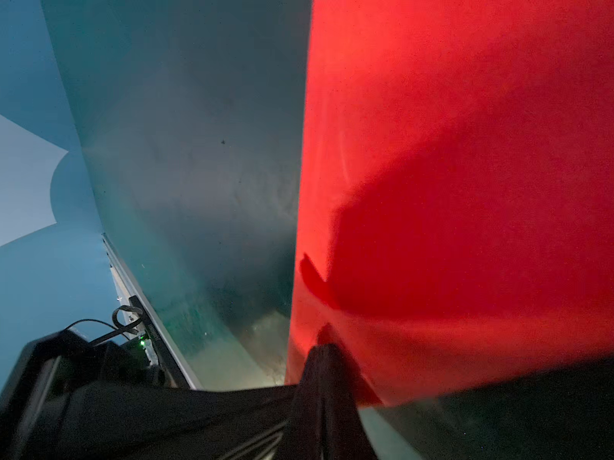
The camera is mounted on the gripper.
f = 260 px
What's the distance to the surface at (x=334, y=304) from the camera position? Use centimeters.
8.7 centimeters
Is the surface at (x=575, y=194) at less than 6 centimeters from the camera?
yes
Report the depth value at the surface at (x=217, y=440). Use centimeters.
8.6 centimeters
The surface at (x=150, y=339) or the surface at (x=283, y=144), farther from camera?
the surface at (x=150, y=339)
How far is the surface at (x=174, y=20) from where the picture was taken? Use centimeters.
11.6 centimeters
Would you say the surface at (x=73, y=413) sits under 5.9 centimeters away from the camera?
no
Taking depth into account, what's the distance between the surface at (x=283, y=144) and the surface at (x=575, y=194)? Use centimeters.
7.4 centimeters
